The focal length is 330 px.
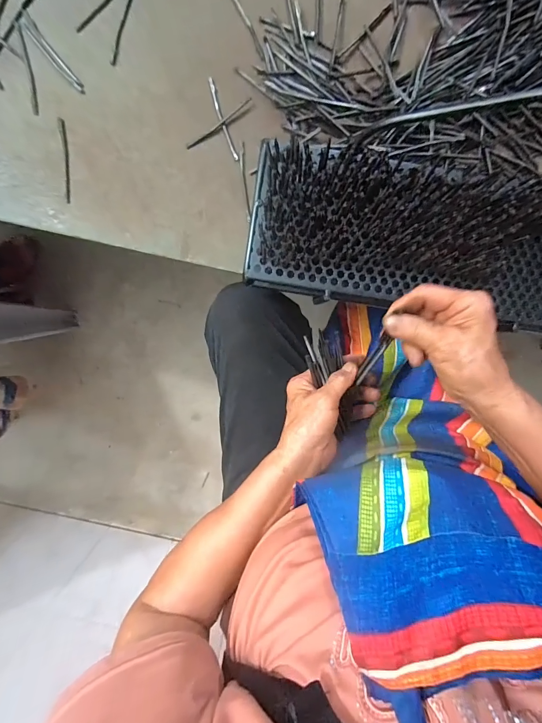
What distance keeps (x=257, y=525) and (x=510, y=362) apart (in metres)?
1.04

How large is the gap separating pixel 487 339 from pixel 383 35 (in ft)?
1.29

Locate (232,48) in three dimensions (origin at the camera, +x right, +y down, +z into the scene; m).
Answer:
(-0.045, -0.373, 0.388)

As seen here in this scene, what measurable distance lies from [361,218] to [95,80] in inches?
14.29

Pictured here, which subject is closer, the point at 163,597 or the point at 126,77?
the point at 163,597

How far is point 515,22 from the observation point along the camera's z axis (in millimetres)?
377

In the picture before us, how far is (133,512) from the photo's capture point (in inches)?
40.18

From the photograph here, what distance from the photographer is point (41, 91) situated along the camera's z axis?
0.39 meters

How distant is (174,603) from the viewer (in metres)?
0.29

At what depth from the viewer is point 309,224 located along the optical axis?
1.112 feet

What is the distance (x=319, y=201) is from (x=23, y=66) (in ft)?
1.29

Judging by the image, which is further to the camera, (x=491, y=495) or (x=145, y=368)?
(x=145, y=368)

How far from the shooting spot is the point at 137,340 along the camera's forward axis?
37.69 inches

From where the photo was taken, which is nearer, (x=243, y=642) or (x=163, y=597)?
(x=243, y=642)

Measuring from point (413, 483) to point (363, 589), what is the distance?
0.09m

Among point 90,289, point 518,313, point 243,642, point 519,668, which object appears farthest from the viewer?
point 90,289

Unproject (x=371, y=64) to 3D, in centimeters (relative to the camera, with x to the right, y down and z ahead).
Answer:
(12.0, -35.4, 38.8)

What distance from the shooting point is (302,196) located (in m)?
0.34

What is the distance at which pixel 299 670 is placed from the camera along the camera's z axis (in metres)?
0.19

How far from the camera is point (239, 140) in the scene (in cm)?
40.1

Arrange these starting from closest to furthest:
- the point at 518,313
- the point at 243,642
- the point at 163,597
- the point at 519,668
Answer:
the point at 519,668 < the point at 243,642 < the point at 163,597 < the point at 518,313

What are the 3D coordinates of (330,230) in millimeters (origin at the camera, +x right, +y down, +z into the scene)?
(62, -137, 341)

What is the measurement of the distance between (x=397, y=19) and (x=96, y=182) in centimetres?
41.1
